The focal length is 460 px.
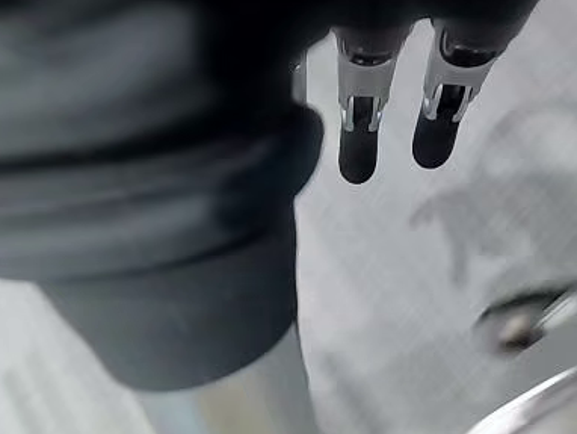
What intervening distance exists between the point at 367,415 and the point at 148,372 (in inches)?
19.11

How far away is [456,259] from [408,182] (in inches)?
3.99

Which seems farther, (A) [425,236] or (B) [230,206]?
(A) [425,236]

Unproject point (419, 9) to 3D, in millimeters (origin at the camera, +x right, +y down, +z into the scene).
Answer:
(17, -27, 62)

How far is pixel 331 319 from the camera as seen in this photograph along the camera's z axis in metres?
0.527

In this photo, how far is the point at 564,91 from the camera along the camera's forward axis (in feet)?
1.505

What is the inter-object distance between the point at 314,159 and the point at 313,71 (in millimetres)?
535

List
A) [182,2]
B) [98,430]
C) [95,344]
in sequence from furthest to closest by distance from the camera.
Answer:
[98,430], [95,344], [182,2]

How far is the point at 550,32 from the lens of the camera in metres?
0.471

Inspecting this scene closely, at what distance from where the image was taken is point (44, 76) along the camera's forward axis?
0.049 metres

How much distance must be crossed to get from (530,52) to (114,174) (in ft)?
1.741

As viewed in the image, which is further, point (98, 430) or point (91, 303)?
point (98, 430)

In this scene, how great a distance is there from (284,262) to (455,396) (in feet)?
1.533

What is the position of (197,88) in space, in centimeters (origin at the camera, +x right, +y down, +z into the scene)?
(-1.0, -1.3, 5.0)

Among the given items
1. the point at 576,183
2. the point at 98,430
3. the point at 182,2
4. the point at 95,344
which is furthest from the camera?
the point at 98,430

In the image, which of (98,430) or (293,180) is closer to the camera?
(293,180)

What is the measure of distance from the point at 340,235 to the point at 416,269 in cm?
9.7

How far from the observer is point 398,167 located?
0.517 m

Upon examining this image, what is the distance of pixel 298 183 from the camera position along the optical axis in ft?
0.202

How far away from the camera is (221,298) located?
62 mm

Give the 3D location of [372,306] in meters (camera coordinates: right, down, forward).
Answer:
(0.095, 0.102, 0.509)

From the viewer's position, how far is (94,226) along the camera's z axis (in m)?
0.056

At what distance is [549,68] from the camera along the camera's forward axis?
0.467 meters
